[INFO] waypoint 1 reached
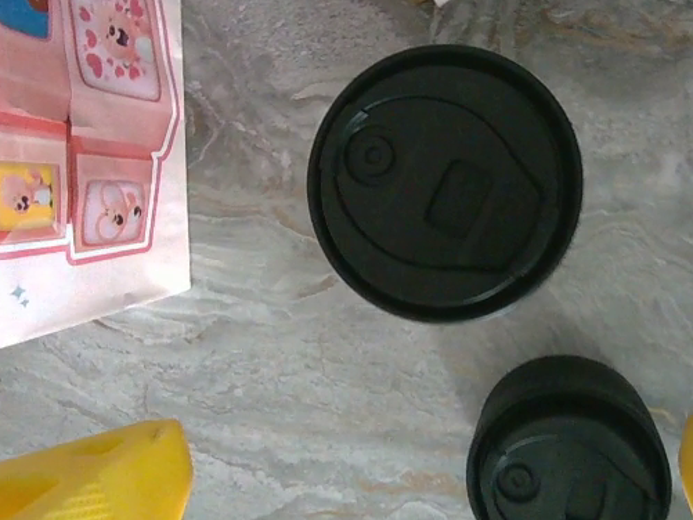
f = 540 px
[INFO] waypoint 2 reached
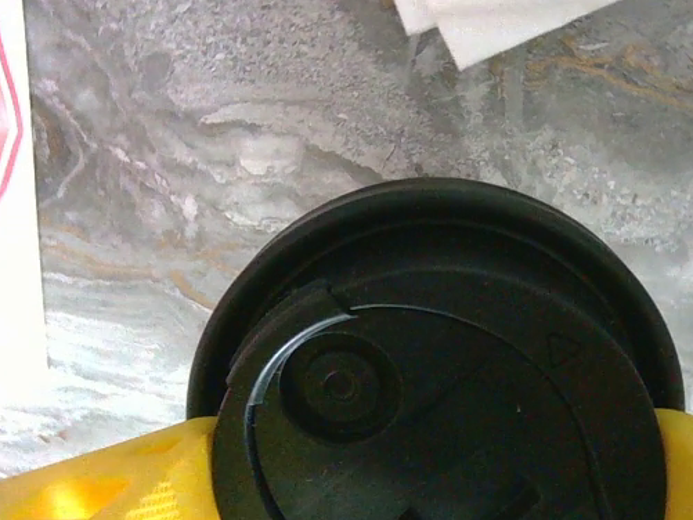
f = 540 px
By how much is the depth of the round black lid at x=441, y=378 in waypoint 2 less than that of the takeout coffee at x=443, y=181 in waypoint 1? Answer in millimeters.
79 mm
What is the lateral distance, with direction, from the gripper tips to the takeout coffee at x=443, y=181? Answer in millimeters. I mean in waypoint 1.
3 mm to the right
